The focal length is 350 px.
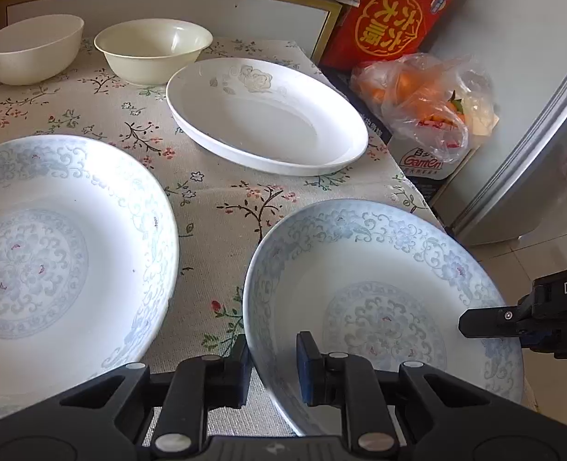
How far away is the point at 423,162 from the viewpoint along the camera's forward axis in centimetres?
64.1

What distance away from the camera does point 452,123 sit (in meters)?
0.48

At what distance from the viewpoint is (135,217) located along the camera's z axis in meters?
0.18

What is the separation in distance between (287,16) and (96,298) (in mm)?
465

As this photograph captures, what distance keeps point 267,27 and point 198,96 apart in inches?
9.82

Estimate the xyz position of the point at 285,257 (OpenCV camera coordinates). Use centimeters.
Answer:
(0.1, 1.5, 18.7)

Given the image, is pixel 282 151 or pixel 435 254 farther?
pixel 282 151

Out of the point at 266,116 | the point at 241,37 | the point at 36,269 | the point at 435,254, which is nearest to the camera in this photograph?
the point at 36,269

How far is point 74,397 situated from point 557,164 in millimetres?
902

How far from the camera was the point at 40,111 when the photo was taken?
0.23 metres

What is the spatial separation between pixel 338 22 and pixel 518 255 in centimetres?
85.1

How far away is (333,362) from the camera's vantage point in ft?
0.34

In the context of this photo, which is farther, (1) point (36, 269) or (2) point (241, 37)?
(2) point (241, 37)

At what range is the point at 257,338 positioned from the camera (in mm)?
137

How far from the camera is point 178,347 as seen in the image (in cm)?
15.0

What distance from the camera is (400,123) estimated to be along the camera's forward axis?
1.676ft

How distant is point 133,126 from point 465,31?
0.76m

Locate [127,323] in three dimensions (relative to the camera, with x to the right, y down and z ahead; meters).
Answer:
(-0.073, 0.042, 0.144)

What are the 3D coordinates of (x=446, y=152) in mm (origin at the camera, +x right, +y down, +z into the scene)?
(248, -123, 476)

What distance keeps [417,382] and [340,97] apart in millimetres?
291

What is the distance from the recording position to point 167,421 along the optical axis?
0.06 meters

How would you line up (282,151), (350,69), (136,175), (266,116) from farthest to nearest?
1. (350,69)
2. (266,116)
3. (282,151)
4. (136,175)

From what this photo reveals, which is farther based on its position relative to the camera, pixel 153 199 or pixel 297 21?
pixel 297 21
